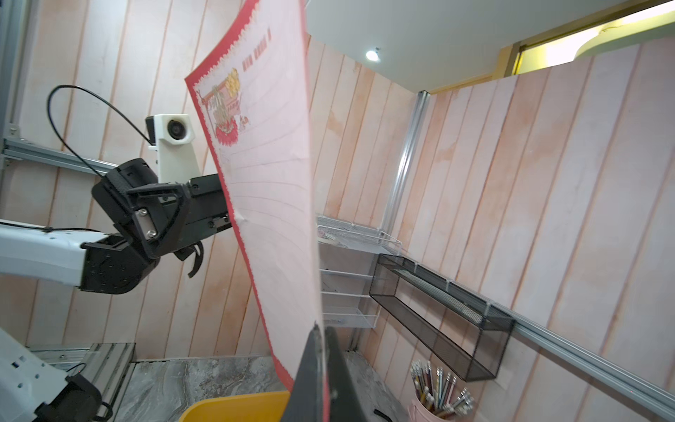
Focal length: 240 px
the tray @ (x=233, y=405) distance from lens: 48 cm
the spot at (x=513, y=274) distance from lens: 55 cm
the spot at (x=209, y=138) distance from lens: 15 cm
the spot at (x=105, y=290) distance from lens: 30 cm
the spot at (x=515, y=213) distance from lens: 56 cm
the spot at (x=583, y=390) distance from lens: 43 cm
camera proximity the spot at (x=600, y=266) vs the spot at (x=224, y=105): the spot at (x=224, y=105)
